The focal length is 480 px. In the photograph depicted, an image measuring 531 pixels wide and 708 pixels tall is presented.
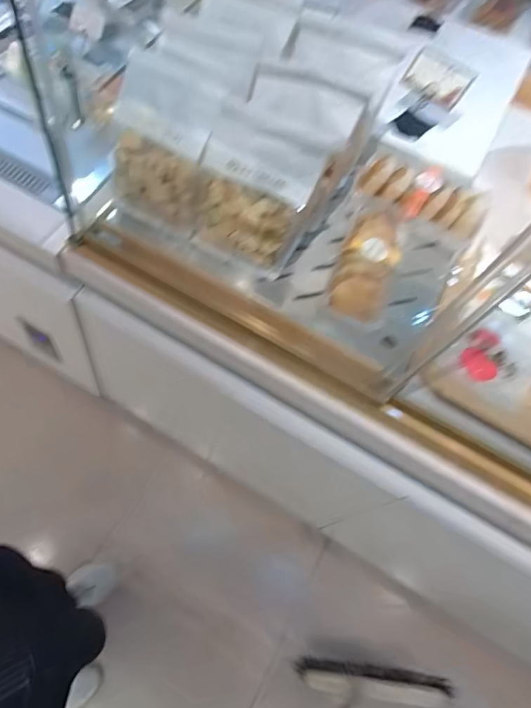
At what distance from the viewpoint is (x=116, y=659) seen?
102.6 cm

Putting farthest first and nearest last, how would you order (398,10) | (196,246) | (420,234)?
(398,10) → (420,234) → (196,246)

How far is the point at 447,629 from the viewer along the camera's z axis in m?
1.200

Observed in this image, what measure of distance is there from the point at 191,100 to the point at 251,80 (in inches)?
3.96

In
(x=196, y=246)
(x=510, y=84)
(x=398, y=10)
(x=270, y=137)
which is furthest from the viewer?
(x=398, y=10)

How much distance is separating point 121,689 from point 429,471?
88.9 cm

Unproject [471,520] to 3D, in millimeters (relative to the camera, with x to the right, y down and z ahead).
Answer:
(287, 243, 751)

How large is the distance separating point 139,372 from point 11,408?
0.383m

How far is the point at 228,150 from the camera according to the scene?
1.877ft

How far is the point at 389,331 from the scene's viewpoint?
687 millimetres

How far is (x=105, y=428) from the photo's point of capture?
1276 millimetres

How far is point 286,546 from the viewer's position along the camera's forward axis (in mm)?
1281

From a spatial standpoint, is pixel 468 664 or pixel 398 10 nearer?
pixel 398 10

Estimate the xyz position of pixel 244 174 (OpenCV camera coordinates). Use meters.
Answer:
(-0.032, -0.216, 0.584)

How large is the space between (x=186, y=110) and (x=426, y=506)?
25.92 inches

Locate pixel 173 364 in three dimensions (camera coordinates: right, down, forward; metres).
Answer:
(-0.278, 0.032, 1.354)

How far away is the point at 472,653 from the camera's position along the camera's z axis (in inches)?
46.47

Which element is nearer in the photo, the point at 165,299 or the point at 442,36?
the point at 165,299

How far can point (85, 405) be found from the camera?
1325 millimetres

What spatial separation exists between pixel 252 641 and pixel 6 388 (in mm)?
940

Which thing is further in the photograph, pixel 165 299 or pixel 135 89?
pixel 165 299

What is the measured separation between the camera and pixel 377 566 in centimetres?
125.2

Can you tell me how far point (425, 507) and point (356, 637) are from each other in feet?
2.004
